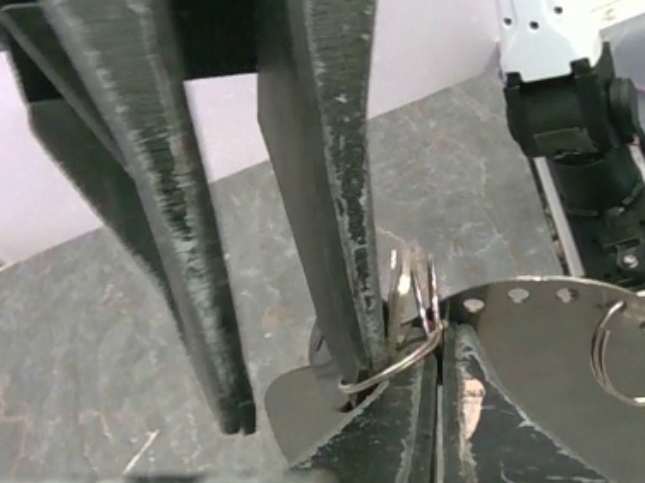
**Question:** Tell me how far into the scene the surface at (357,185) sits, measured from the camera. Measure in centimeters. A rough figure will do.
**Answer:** About 11 centimeters.

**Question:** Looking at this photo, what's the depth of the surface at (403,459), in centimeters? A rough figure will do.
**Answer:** Close to 8 centimeters.

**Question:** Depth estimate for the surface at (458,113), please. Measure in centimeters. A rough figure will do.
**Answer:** 77 centimeters or so.

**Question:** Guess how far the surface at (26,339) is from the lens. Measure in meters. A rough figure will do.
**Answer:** Its depth is about 0.87 meters.

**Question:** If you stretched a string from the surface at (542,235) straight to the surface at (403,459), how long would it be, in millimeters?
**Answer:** Roughly 545 millimeters.

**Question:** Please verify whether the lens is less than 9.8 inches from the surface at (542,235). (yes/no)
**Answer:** No

